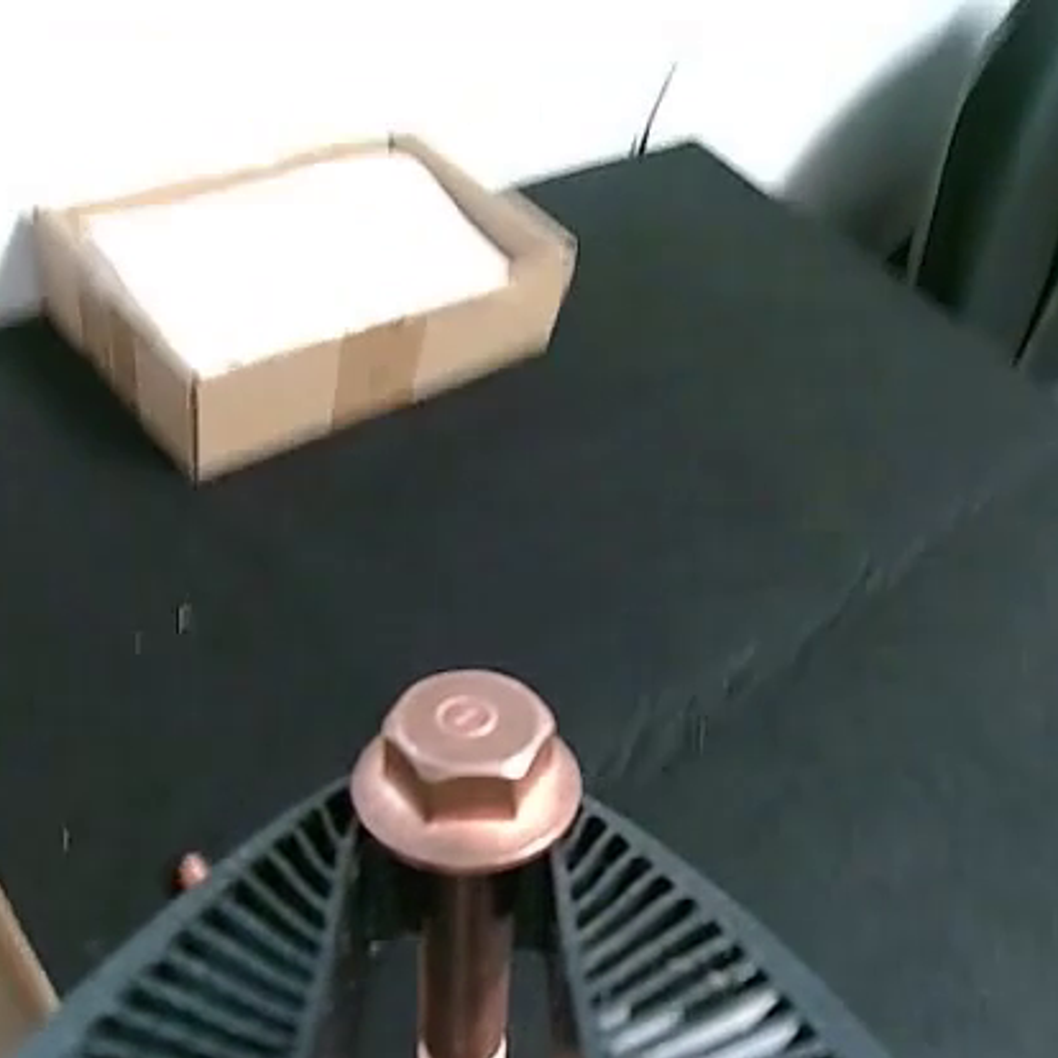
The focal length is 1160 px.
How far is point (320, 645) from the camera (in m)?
0.412
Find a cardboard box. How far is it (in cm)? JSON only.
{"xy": [241, 415], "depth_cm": 44.5}
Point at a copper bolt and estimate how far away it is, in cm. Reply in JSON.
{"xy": [468, 778], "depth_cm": 10.7}
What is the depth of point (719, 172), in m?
0.721
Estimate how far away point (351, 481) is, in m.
0.472
